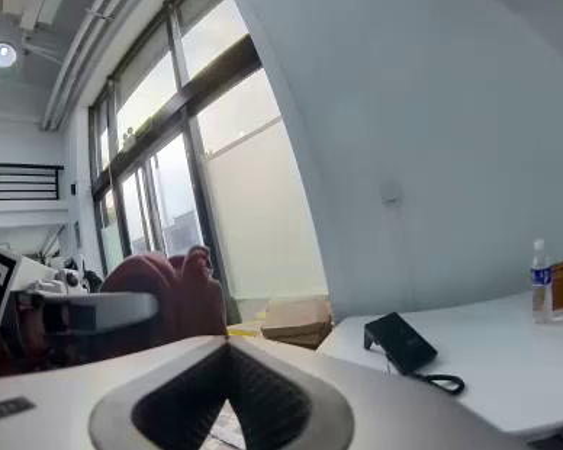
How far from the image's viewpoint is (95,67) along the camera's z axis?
2.36 metres

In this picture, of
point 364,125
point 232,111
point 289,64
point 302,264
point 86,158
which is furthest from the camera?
point 86,158

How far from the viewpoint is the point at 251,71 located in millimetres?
1558

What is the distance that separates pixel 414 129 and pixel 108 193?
3.79m

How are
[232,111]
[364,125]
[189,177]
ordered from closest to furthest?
[364,125]
[232,111]
[189,177]

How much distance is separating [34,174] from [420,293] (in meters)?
6.01

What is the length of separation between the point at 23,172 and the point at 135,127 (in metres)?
3.38

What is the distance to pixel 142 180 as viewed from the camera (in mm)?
2169

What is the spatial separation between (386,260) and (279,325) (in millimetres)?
551

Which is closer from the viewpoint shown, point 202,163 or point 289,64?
point 289,64

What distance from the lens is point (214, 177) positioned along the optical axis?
1.79m

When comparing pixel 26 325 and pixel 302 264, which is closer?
pixel 26 325

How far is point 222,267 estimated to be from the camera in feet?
5.73

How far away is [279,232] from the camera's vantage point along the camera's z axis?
1550 mm

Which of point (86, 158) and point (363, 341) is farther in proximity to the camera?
point (86, 158)

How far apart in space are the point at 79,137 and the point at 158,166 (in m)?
2.67

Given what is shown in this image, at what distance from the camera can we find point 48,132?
2.97 meters

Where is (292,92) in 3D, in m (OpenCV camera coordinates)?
(0.086, -0.710, 1.105)

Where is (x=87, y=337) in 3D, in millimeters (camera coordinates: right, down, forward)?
(-147, 91, 116)

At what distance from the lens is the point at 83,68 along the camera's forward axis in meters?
2.36

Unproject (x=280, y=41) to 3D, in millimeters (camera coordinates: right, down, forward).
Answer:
(56, -1080, 1105)

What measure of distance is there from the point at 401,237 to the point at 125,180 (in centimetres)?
304.4

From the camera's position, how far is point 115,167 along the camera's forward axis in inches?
93.31
